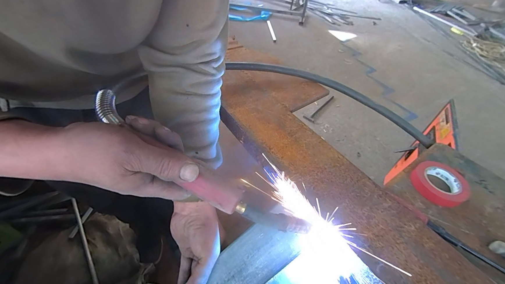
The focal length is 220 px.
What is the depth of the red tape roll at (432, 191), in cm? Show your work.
Edges: (414, 168), (467, 200)
Physical size ≈ 9.9 cm
Size in the image = √((467 - 414)² + (200 - 168)²) = 62 px
Distance from the camera = focal length × physical size / size in the image = 220 × 9.9 / 62 = 35.1 cm
